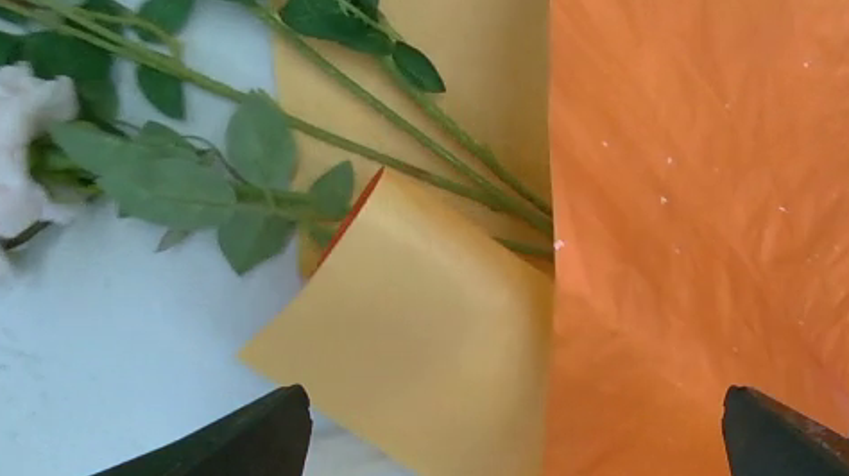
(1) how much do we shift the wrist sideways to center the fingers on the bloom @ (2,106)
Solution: 21.3 centimeters to the left
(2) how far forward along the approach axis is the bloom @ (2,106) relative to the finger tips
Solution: 16.8 centimeters
